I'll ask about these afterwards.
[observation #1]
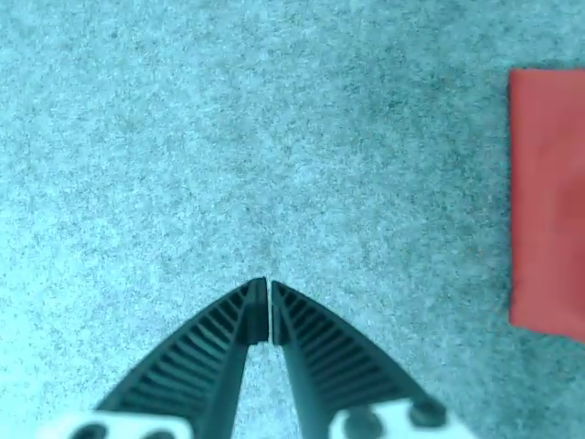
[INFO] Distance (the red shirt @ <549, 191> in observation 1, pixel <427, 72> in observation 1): 0.102m
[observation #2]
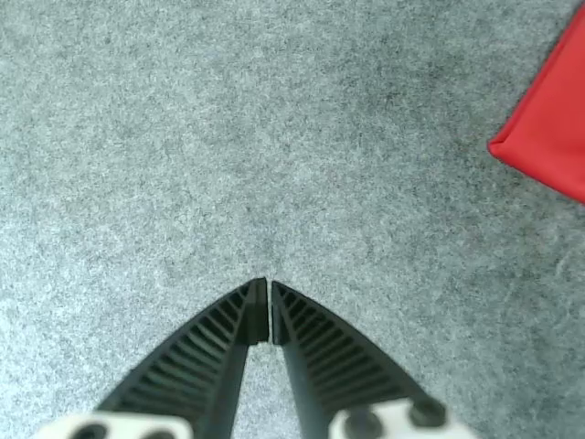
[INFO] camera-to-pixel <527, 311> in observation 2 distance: 0.249m
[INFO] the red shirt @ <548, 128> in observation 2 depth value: 0.234m
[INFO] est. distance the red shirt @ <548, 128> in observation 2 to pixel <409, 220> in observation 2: 0.091m
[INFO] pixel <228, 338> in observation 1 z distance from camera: 0.102m
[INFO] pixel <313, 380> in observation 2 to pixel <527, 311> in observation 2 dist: 0.210m
